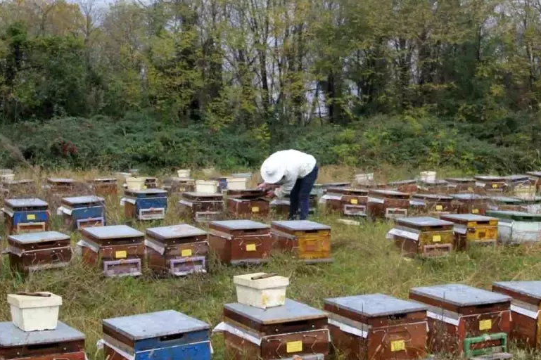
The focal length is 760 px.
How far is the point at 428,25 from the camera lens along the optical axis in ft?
77.3

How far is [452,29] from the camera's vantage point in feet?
76.8

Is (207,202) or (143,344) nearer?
(143,344)

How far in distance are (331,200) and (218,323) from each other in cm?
622

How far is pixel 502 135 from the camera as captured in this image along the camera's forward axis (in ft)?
72.4

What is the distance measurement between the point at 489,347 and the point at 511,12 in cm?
2035

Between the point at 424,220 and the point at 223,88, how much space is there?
15.6 meters

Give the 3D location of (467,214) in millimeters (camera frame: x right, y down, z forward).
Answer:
(2557, 452, 9757)

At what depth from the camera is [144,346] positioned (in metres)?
4.13

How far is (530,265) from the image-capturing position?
323 inches

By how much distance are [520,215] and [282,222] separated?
3.13m

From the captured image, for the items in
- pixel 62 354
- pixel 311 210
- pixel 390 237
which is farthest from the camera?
pixel 311 210

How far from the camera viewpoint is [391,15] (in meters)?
23.7

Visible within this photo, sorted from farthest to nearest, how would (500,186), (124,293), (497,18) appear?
(497,18)
(500,186)
(124,293)

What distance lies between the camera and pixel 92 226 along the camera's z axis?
962 cm

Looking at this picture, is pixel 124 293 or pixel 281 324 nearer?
pixel 281 324

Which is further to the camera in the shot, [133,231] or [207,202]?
[207,202]

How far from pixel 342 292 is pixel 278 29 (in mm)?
17902

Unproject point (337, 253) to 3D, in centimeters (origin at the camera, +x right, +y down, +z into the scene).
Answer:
(79, 87, 888)

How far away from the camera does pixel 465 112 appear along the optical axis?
23901mm

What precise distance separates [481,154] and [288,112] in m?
6.60

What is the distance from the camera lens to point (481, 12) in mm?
23351

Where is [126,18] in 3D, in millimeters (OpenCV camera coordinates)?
(-5108, -5750, 27128)
